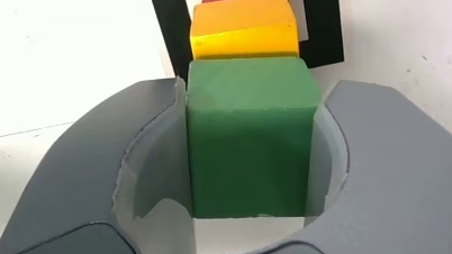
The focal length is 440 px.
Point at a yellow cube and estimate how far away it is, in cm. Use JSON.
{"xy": [253, 26], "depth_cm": 16.5}
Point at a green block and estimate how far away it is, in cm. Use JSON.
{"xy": [259, 168], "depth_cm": 12.0}
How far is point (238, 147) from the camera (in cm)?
11.8
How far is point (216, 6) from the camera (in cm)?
19.3
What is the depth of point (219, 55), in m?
0.168
